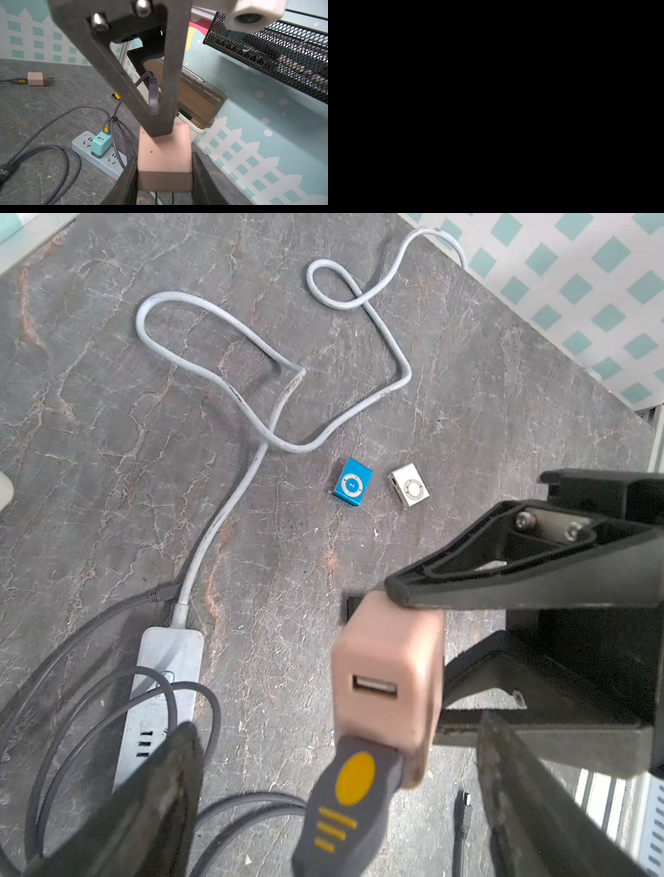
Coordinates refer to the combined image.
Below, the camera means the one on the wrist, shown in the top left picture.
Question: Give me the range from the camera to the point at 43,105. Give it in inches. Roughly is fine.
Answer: Around 13 inches.

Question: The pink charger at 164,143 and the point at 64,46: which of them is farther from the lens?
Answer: The point at 64,46.

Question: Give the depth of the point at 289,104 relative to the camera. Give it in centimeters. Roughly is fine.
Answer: Around 34 centimeters.

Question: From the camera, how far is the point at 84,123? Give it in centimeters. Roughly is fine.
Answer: Around 34 centimeters.

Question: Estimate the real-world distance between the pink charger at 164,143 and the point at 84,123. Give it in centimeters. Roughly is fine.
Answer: Around 35 centimeters.

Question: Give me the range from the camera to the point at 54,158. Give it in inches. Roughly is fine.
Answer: Around 10 inches.

